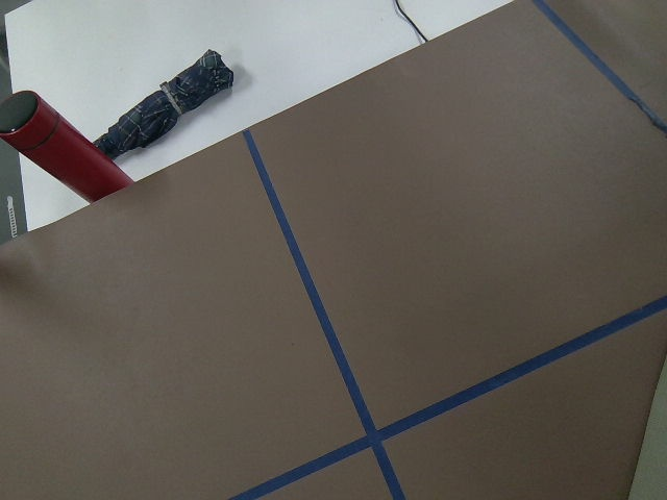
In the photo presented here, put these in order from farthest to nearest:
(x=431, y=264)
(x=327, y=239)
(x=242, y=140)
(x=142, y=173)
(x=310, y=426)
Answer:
(x=142, y=173), (x=242, y=140), (x=327, y=239), (x=431, y=264), (x=310, y=426)

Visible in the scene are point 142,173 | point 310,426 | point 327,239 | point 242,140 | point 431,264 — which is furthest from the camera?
point 142,173

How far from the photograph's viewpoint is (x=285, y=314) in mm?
503

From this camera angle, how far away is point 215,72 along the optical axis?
2.477ft

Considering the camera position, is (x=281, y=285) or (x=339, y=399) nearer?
(x=339, y=399)

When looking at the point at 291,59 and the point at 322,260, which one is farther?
the point at 291,59

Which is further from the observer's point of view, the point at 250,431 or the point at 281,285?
the point at 281,285

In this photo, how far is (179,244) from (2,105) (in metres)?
0.256

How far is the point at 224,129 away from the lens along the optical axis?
755 millimetres

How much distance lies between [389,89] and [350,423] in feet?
1.281

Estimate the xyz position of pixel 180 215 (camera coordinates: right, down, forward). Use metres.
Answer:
(-0.184, -0.045, 0.582)

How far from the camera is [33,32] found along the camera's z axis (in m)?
0.967

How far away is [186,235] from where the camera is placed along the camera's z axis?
0.569 metres

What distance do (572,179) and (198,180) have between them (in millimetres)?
424

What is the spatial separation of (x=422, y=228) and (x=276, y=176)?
0.186m

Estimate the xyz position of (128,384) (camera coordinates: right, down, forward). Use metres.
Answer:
(-0.215, 0.139, 0.508)

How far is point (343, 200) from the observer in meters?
0.544

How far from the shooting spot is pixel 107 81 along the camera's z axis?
85.7 centimetres

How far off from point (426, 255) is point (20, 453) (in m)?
0.470

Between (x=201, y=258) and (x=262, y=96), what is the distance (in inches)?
13.22

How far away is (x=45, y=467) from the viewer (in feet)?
1.607

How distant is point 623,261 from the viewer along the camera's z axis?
454mm

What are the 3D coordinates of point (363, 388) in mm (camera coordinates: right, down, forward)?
(28, 128, 458)
